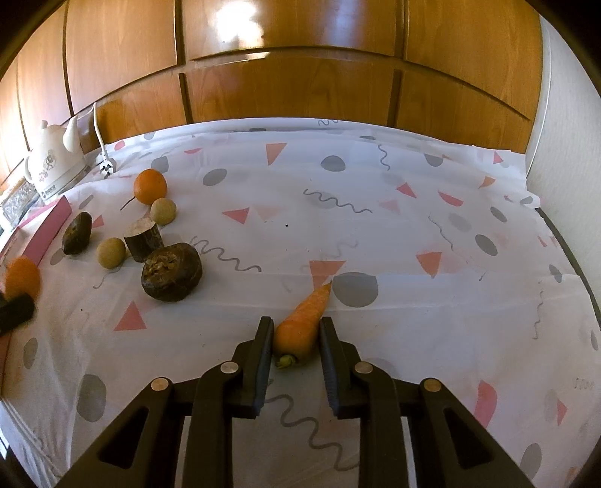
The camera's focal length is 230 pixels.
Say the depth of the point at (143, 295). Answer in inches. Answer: I'd say 5.4 inches.
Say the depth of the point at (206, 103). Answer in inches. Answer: I'd say 13.3 inches.
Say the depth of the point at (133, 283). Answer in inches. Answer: I'd say 5.7 inches.
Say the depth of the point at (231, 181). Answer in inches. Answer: I'd say 9.4 inches.
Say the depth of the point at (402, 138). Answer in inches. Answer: I'd say 13.1 inches.
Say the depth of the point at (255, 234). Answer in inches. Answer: I'd say 7.2 inches.
